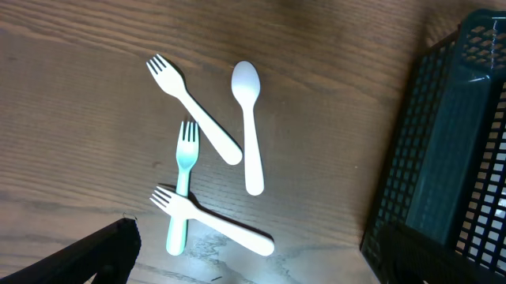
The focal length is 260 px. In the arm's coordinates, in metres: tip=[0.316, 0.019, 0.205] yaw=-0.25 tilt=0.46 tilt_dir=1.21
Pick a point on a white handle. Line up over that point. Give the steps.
White handle: pixel (227, 148)
Going straight down, the gripper lands at: (243, 170)
Error right in the image ≈ -0.020 m
Error up in the image ≈ 0.027 m
Image right, in the arm's axes = (cos(yaw), sin(yaw)) = (cos(-0.25), sin(-0.25)) = (0.969, -0.247)
Image up, in the arm's axes = (-sin(yaw), cos(yaw)) = (0.247, 0.969)
Move = error right · image right + error up · image up = -0.020 · (0.969, -0.247) + 0.027 · (0.247, 0.969) = (-0.013, 0.031) m
Goal = tip + move = (0.316, 0.019) + (-0.013, 0.031) = (0.303, 0.050) m
Length of the move = √((-0.013)² + 0.031²) = 0.034 m
Lined up already (within 0.02 m)? 0.034 ≥ 0.02, so no
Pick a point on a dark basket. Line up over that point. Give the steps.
Dark basket: pixel (441, 192)
Going straight down, the gripper lands at: (243, 170)
Error right in the image ≈ 0.248 m
Error up in the image ≈ -0.025 m
Image right, in the arm's axes = (cos(yaw), sin(yaw)) = (cos(-0.25), sin(-0.25)) = (0.969, -0.247)
Image up, in the arm's axes = (-sin(yaw), cos(yaw)) = (0.247, 0.969)
Move = error right · image right + error up · image up = 0.248 · (0.969, -0.247) + (-0.025) · (0.247, 0.969) = (0.234, -0.085) m
Goal = tip + move = (0.316, 0.019) + (0.234, -0.085) = (0.550, -0.066) m
Length of the move = √(0.234² + (-0.085)²) = 0.249 m
Lined up already (within 0.02 m)? 0.249 ≥ 0.02, so no
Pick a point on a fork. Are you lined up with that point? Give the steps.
Fork: pixel (172, 203)
Going straight down, the gripper lands at: (243, 170)
Error right in the image ≈ -0.083 m
Error up in the image ≈ -0.040 m
Image right, in the arm's axes = (cos(yaw), sin(yaw)) = (cos(-0.25), sin(-0.25)) = (0.969, -0.247)
Image up, in the arm's axes = (-sin(yaw), cos(yaw)) = (0.247, 0.969)
Move = error right · image right + error up · image up = -0.083 · (0.969, -0.247) + (-0.040) · (0.247, 0.969) = (-0.090, -0.018) m
Goal = tip + move = (0.316, 0.019) + (-0.090, -0.018) = (0.226, 0.001) m
Length of the move = √((-0.090)² + (-0.018)²) = 0.092 m
Lined up (within 0.02 m)? 0.092 ≥ 0.02, so no
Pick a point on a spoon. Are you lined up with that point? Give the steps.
Spoon: pixel (245, 75)
Going straight down, the gripper lands at: (243, 170)
Error right in the image ≈ 0.000 m
Error up in the image ≈ 0.114 m
Image right, in the arm's axes = (cos(yaw), sin(yaw)) = (cos(-0.25), sin(-0.25)) = (0.969, -0.247)
Image up, in the arm's axes = (-sin(yaw), cos(yaw)) = (0.247, 0.969)
Move = error right · image right + error up · image up = 0.000 · (0.969, -0.247) + 0.114 · (0.247, 0.969) = (0.028, 0.110) m
Goal = tip + move = (0.316, 0.019) + (0.028, 0.110) = (0.344, 0.129) m
Length of the move = √(0.028² + 0.110²) = 0.114 m
Lined up (within 0.02 m)? 0.114 ≥ 0.02, so no
